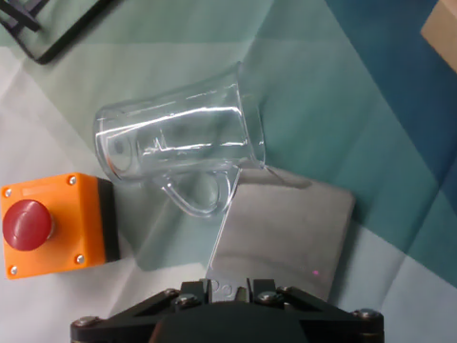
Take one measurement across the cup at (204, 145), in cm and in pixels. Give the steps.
Physical size ≈ 14.2 cm
Opposite edges: (110, 177), (261, 127)
Apparent size = √((261 - 110)² + (177 - 127)²) = 159 px
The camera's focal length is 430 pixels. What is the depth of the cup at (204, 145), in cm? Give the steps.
Depth = focal length · physical size / apparent size = 430 · 14.2 / 159 = 38.4 cm
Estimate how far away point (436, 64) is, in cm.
38.2
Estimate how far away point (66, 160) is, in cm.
42.5
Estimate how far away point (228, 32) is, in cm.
41.7
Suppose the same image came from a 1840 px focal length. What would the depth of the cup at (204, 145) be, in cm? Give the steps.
Depth = focal length · physical size / apparent size = 1840 · 14.2 / 159 = 164.3 cm
